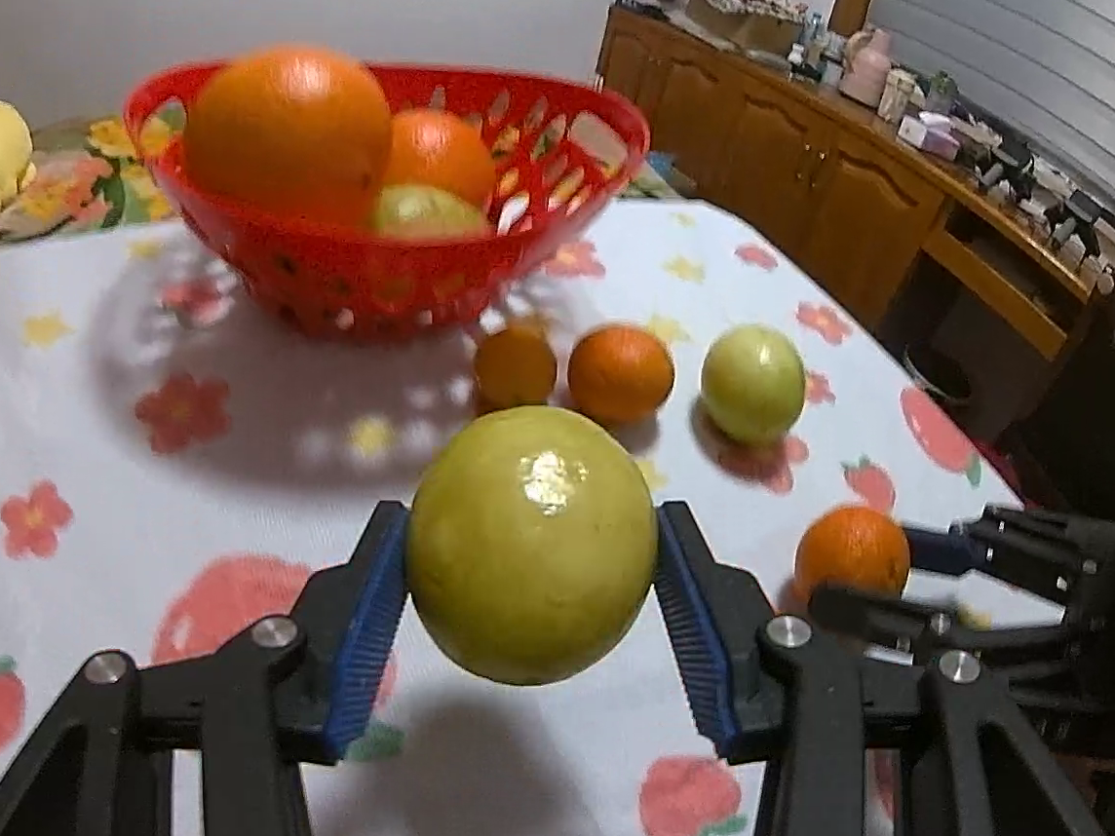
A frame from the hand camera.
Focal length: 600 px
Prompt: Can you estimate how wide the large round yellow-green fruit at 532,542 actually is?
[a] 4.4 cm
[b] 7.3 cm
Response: a

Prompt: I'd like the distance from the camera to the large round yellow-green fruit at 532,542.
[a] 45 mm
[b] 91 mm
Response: b

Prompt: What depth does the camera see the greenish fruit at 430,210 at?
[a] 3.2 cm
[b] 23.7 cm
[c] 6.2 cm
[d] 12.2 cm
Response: b

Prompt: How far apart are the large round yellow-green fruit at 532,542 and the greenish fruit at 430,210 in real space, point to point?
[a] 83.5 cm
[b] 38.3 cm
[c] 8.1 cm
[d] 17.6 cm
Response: d

